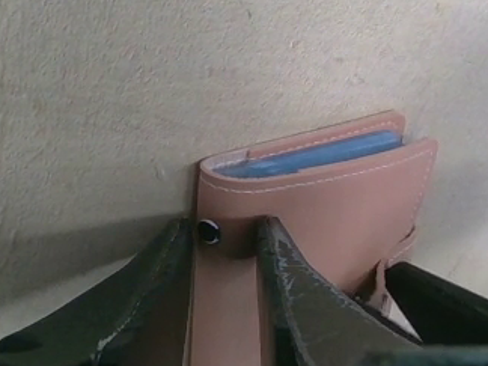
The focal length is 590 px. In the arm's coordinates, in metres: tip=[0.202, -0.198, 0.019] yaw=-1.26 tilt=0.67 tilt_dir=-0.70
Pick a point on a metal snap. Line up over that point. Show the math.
Metal snap: at (207, 231)
Going straight down, the gripper lands at: (223, 230)
Offset right in the picture ~ -0.004 m
Offset up in the picture ~ 0.001 m
Picture right, in the arm's axes = (cos(yaw), sin(yaw)) = (cos(-1.26), sin(-1.26)) = (0.306, -0.952)
Picture up, in the arm's axes = (-sin(yaw), cos(yaw)) = (0.952, 0.306)
Move = offset right * picture right + offset up * picture up = -0.004 * (0.306, -0.952) + 0.001 * (0.952, 0.306) = (0.000, 0.004) m
New position = tip + move = (0.202, -0.198) + (0.000, 0.004) = (0.202, -0.194) m
Length of the move = sqrt(0.000**2 + 0.004**2) = 0.004 m
Lined up before moving (within 0.02 m)? 0.004 < 0.02, so yes
